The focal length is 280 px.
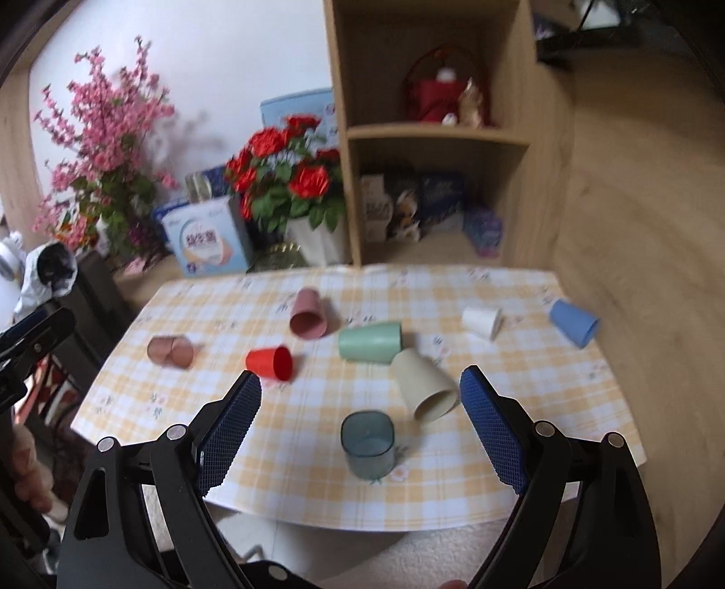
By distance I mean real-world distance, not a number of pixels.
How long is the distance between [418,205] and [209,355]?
70.7cm

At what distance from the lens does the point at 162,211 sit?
0.918m

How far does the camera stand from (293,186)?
20.71 inches

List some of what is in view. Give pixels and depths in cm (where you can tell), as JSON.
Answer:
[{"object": "dark teal cup", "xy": [368, 444]}, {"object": "bench", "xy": [453, 499], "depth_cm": 28.5}]

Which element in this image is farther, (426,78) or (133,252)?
(133,252)

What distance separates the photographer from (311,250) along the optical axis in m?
0.712

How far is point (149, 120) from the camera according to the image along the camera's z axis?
630mm

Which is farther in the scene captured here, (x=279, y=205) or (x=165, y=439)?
(x=279, y=205)

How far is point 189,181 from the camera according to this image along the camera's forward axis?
0.762 metres

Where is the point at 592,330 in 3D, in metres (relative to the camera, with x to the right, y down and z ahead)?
(0.483, 0.061, 0.427)

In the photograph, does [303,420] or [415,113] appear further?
[415,113]

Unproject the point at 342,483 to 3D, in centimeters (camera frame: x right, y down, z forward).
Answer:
(-2.1, 24.7, 32.2)

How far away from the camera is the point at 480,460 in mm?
322

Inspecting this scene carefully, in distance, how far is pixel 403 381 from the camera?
399 millimetres

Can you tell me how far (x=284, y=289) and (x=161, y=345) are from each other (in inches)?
13.15

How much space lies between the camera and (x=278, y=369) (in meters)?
0.456

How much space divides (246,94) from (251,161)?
492 mm

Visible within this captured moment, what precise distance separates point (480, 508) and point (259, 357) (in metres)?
0.411
